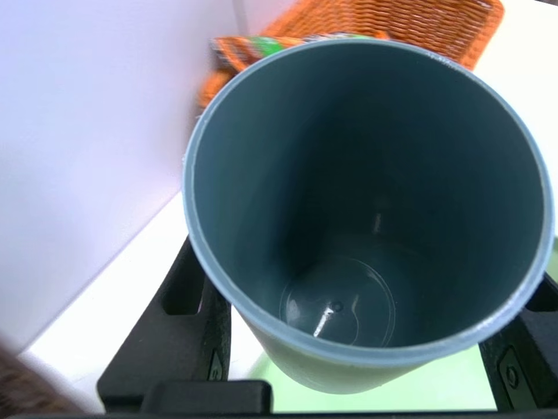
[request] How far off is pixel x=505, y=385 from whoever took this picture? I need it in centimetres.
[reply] 8.4 centimetres.
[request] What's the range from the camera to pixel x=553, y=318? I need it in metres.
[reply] 0.077 metres.
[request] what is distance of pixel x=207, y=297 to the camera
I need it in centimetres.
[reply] 8.9 centimetres.
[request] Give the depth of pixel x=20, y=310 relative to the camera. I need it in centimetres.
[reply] 30.4 centimetres.
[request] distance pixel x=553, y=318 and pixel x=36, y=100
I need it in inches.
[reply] 11.2 inches.
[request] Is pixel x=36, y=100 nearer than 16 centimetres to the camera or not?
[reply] No.
